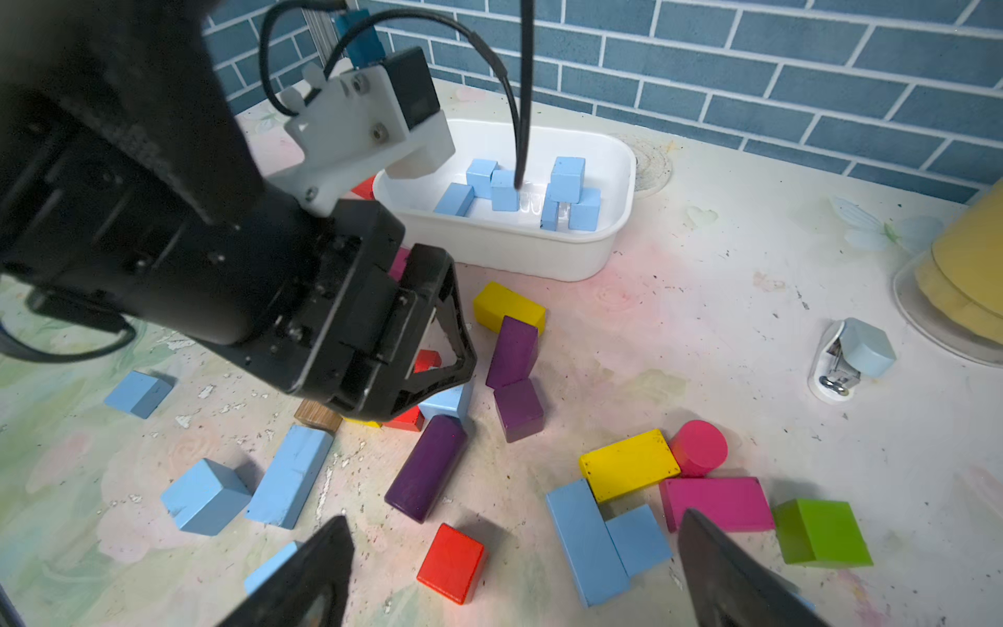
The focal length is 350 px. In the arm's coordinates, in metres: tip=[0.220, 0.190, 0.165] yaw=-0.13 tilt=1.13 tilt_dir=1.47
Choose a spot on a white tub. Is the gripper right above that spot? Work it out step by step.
White tub: at (515, 255)
Where the gripper would land: (520, 580)
Gap right in the picture: about -0.002 m
Gap up in the picture: about 0.235 m
Picture right, in the arm's axes = (cos(yaw), sin(yaw)) = (cos(-0.13), sin(-0.13)) = (0.992, -0.130)
Picture up, in the arm's axes = (-sin(yaw), cos(yaw)) = (0.130, 0.992)
Move = gap right * picture right + gap up * picture up = -0.002 * (0.992, -0.130) + 0.235 * (0.130, 0.992) = (0.029, 0.233) m
Goal = tip + move = (0.220, 0.190) + (0.029, 0.233) = (0.249, 0.423) m
Length of the move = sqrt(0.029^2 + 0.233^2) = 0.235 m
Lined up (within 0.02 m)? 0.235 >= 0.02, so no
